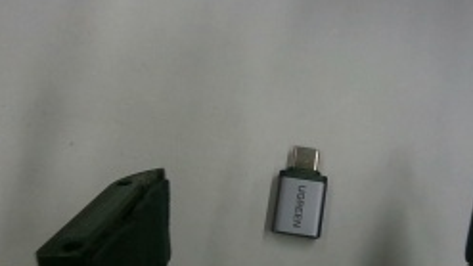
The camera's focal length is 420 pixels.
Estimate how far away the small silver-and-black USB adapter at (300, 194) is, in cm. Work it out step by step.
True size ≈ 2.6 cm
Edge pixels: (296, 234), (306, 148)
Apparent size = √((306 - 296)² + (234 - 148)²) = 87 px
Depth = focal length · true size / apparent size = 420 · 2.6 / 87 = 12.6 cm
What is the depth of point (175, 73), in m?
0.133
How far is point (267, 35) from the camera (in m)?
0.137
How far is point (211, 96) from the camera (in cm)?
13.2
